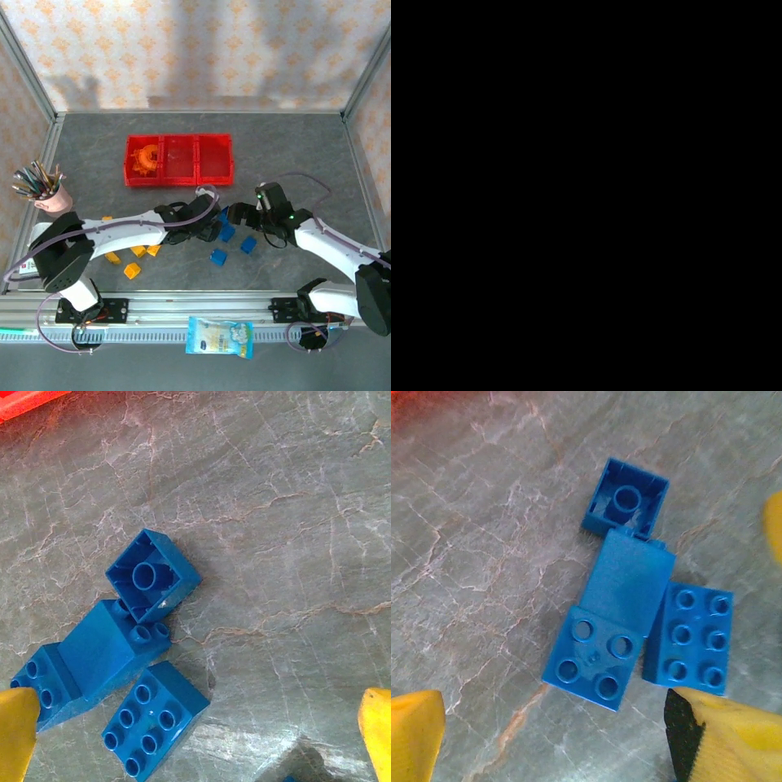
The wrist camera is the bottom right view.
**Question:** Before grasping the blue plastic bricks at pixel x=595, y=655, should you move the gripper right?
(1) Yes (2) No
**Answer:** 1

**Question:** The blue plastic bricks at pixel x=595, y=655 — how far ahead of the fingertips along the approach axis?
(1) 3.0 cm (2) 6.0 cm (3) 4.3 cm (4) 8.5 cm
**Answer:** 1

